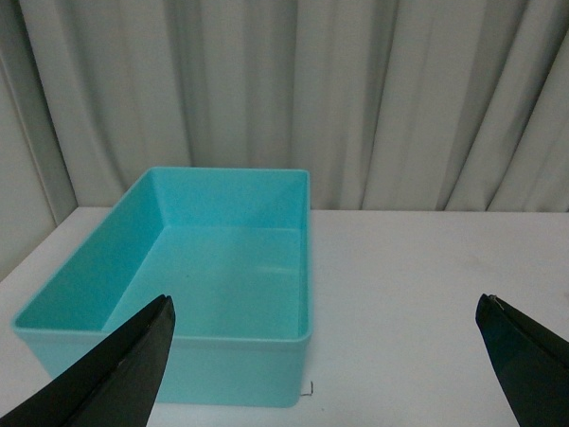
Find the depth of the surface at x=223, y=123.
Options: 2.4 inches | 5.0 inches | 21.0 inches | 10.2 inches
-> 21.0 inches
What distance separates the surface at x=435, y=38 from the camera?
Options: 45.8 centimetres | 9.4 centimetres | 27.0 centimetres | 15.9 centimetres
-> 45.8 centimetres
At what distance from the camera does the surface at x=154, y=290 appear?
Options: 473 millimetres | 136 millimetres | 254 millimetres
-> 473 millimetres
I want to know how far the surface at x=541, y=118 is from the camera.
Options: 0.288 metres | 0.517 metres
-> 0.517 metres
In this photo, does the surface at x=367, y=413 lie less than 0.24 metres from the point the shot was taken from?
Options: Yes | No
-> No
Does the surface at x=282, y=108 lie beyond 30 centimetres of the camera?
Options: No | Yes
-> Yes
